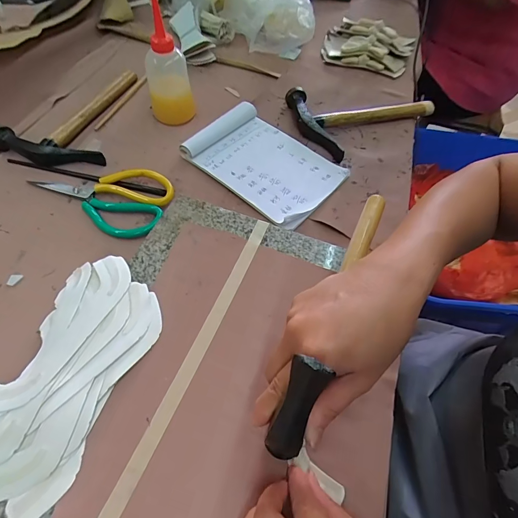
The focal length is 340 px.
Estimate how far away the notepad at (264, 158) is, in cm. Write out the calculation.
Edge pixels: (210, 123), (321, 203)
Physical span parallel to the image plane ≈ 19.3 cm
Span in pixels = sqrt((321 - 210)^2 + (203 - 123)^2) = 137 px
Depth = focal length * physical span / span in pixels = 340 * 19.3 / 137 = 47.9 cm
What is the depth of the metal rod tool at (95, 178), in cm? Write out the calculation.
Edge pixels: (7, 159), (165, 193)
Physical span parallel to the image plane ≈ 21.8 cm
Span in pixels = sqrt((165 - 7)^2 + (193 - 159)^2) = 162 px
Depth = focal length * physical span / span in pixels = 340 * 21.8 / 162 = 45.8 cm
